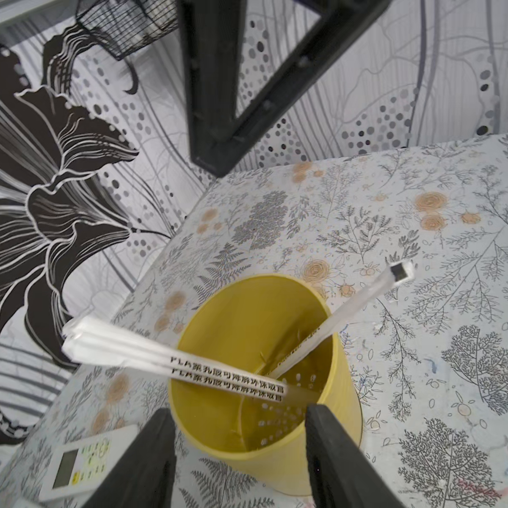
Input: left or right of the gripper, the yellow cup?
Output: right
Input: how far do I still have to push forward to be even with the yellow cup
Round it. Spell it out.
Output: thirteen centimetres
